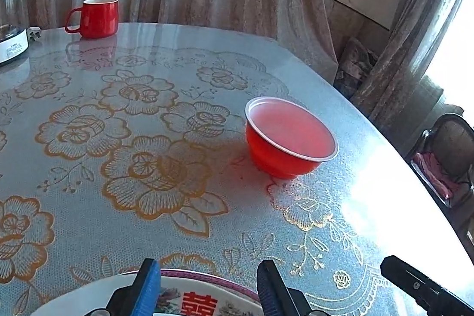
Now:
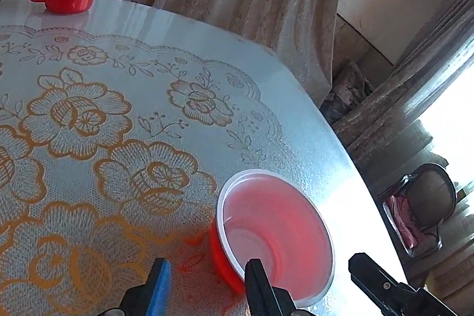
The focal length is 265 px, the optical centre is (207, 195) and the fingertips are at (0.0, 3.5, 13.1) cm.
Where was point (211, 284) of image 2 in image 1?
[254, 171]
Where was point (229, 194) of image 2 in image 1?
[252, 109]
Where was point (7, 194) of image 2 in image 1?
[103, 136]
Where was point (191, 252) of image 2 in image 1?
[236, 155]
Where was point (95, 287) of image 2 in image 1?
[176, 176]
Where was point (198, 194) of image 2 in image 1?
[234, 126]
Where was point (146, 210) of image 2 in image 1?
[201, 135]
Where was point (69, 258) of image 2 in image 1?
[156, 162]
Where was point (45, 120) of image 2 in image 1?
[117, 98]
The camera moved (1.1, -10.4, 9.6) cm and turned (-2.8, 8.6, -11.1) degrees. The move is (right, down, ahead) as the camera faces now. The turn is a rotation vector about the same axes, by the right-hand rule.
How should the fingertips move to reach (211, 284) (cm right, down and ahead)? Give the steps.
In image 1: (254, 171)
Lens distortion: small
Without the rotation = (254, 171) rotated by (2.8, -8.6, 11.1) degrees = (219, 164)
Disparity in y = 164 - 284 = -120 px
Pixels from centre = 164 - 195 = -31 px
Depth = (focal length * move down - pixels from centre * move ahead) / disparity = (265 * (-10.4) - (-31) * 9.6) / (-120) = (-2756 - (-297.6)) / (-120) = -2458.4 / (-120) = 20.5 cm
Right of the camera ≈ 0.3 cm
Down from the camera ≈ 7.1 cm
Offset = (right, down, depth) - fingertips = (0.3, 7.1, 20.5) - (0.0, 3.5, 13.1) = (0.3, 3.6, 7.4) cm
Would closing now pinch that exact spot? no
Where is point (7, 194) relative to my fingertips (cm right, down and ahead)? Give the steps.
In image 1: (103, 136)
Lens distortion: too large to triangulate
Estimated depth ≈ 15.9 cm
Right of the camera ≈ -15.2 cm
Down from the camera ≈ -0.1 cm
Offset = (right, down, depth) - fingertips = (-15.2, -0.1, 15.9) - (0.0, 3.5, 13.1) = (-15.2, -3.6, 2.8) cm
Would closing now pinch that exact spot? no
